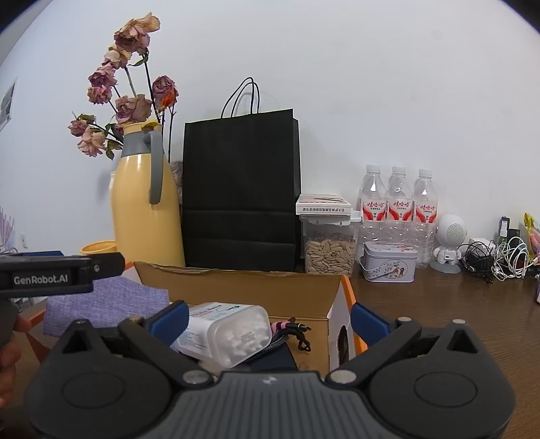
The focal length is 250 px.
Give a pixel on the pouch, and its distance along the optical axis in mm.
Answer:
(108,302), 220 mm

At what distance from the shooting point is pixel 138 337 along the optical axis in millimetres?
71

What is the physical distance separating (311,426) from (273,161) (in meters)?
0.460

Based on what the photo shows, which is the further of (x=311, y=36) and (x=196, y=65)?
(x=196, y=65)

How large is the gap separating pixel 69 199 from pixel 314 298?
1.012 m

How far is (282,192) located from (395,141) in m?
0.298

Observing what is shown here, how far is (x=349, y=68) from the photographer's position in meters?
0.464

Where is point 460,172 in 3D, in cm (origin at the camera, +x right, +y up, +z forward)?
(46.1, 17.3, 46.4)

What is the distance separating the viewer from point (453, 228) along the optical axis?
447 mm

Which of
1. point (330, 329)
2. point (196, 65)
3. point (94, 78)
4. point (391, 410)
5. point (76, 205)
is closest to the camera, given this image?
point (391, 410)

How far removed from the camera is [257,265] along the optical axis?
0.511 m

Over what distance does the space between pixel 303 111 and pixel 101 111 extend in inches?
27.08

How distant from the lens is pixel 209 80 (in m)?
0.541

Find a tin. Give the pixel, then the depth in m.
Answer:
(388,262), 0.433 m

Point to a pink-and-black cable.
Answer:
(287,329)

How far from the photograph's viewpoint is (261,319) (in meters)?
0.210

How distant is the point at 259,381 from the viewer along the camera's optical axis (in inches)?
2.09

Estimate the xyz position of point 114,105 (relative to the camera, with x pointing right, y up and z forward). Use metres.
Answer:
(-0.520, 0.460, 0.622)

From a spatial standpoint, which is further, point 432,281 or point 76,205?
point 76,205

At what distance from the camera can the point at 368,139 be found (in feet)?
1.655
